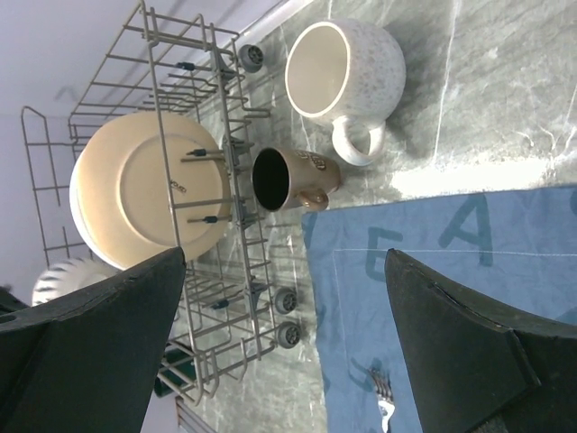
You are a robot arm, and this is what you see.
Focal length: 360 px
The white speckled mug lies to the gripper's right.
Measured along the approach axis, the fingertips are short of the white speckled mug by 23.4 centimeters.
